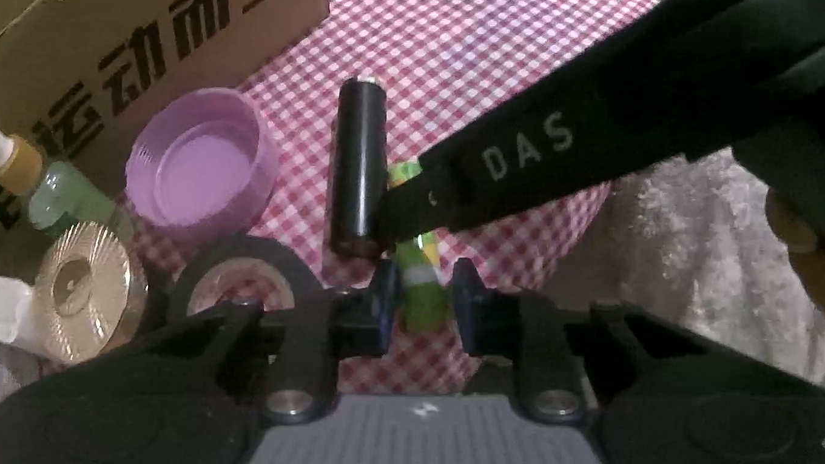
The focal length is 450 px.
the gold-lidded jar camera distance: 13.0cm
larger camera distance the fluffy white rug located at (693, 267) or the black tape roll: the fluffy white rug
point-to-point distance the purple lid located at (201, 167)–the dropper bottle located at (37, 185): 8.4cm
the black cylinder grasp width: 2.2cm
